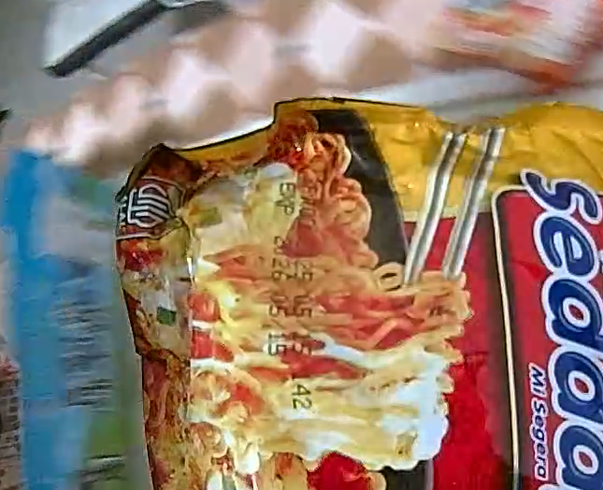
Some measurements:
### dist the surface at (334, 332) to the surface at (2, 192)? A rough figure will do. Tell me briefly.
Around 0.27m, point to point.

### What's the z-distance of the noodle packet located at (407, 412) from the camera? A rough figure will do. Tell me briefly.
The noodle packet located at (407, 412) sits about 0.08m away.

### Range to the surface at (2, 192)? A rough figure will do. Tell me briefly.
Maybe 0.29m.

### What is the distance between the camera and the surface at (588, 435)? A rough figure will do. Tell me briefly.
The depth is 0.07m.

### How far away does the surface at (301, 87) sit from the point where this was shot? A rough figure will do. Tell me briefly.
Around 0.33m.

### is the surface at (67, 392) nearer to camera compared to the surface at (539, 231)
No.

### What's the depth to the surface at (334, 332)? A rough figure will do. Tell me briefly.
Depth: 0.08m.

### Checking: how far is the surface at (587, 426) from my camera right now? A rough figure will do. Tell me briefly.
Roughly 0.07m.

